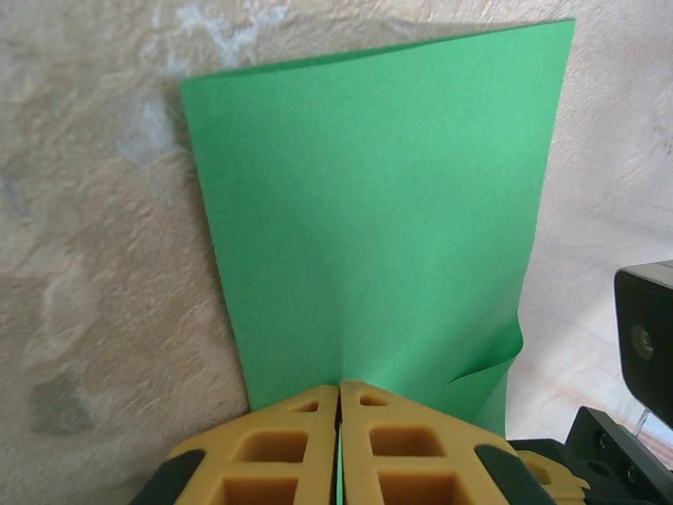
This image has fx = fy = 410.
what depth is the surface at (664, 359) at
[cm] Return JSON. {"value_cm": 11.2}
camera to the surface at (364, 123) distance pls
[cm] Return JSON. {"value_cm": 7.0}
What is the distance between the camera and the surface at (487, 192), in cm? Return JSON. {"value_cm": 10.2}
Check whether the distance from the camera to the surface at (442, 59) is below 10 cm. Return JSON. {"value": true}
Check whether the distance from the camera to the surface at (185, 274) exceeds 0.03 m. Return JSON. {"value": true}
